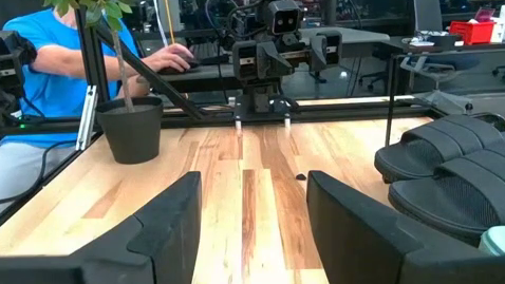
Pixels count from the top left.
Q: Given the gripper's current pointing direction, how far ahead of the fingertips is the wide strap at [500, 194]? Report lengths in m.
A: Approximately 0.152 metres.
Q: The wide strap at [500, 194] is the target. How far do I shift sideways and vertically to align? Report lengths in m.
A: The offset is 0.219 metres to the right and 0.099 metres down.
